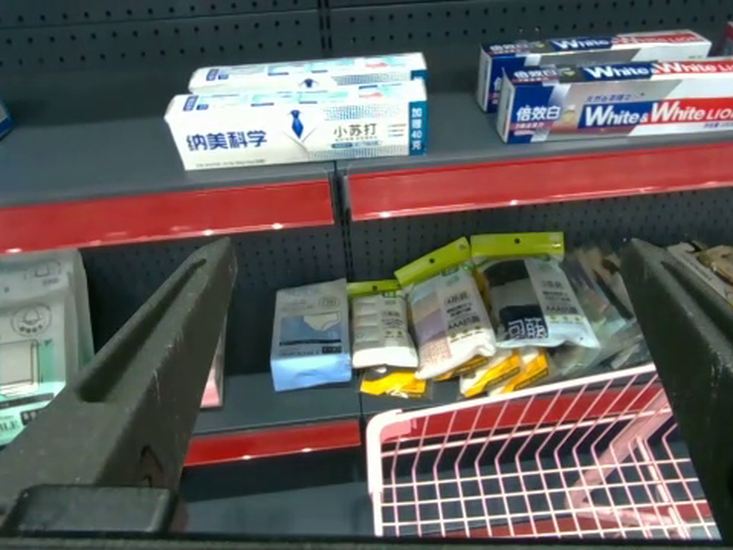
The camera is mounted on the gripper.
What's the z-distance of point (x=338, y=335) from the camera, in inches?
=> 30.7
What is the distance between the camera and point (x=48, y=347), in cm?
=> 75.1
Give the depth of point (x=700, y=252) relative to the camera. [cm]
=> 93.2
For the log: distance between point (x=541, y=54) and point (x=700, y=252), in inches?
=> 26.6
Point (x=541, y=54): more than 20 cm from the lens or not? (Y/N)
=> Y
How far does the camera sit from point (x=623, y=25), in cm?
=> 65.8
